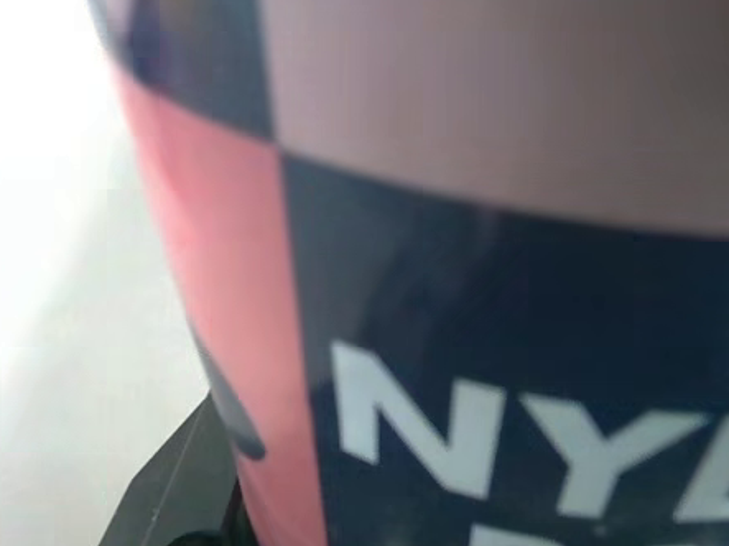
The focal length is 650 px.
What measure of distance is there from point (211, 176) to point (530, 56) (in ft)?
0.073

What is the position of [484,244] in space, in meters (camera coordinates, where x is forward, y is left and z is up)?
(0.038, -0.007, 0.002)

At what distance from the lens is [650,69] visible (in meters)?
0.032

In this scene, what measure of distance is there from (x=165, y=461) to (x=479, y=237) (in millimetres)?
45

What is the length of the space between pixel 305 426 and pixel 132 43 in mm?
30

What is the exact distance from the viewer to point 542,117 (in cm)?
3.4

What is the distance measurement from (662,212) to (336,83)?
0.064 ft

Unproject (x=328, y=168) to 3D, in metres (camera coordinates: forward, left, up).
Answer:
(0.040, 0.002, 0.006)

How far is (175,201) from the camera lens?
1.95 inches

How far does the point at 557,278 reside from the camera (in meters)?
0.037

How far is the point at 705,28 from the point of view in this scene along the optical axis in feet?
0.102

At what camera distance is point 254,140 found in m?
0.041

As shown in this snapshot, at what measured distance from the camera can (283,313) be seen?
47 mm

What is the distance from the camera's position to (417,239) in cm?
3.9

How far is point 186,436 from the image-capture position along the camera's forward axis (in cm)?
7.0

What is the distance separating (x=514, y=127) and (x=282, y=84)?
0.014m

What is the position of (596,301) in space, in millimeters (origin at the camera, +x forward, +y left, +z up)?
(37, -14, -2)
